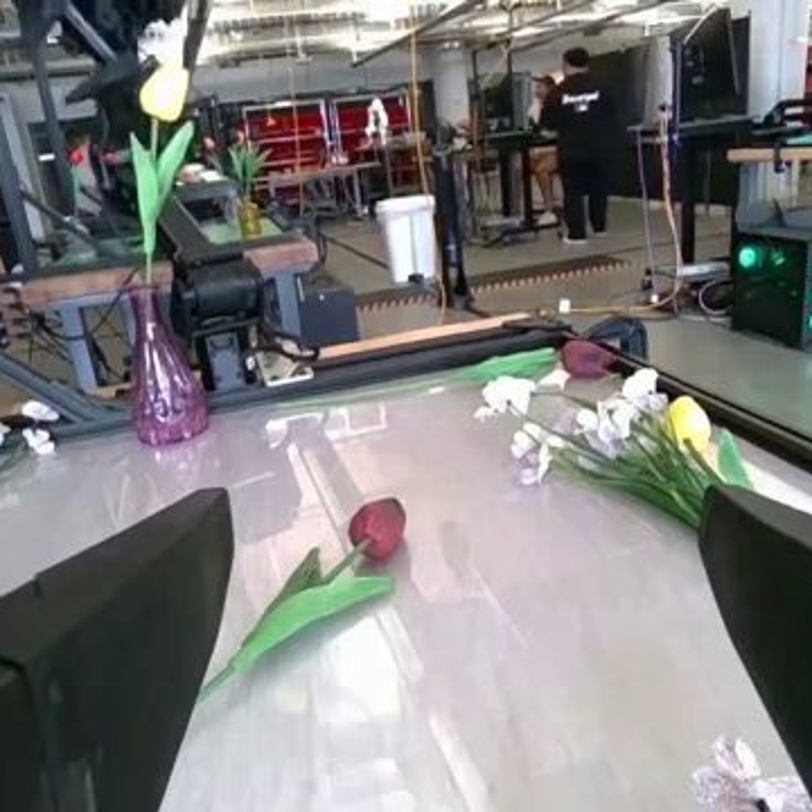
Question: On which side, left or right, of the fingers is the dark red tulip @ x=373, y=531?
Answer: That's left.

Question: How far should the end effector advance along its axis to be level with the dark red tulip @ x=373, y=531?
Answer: I'd say 293 millimeters.

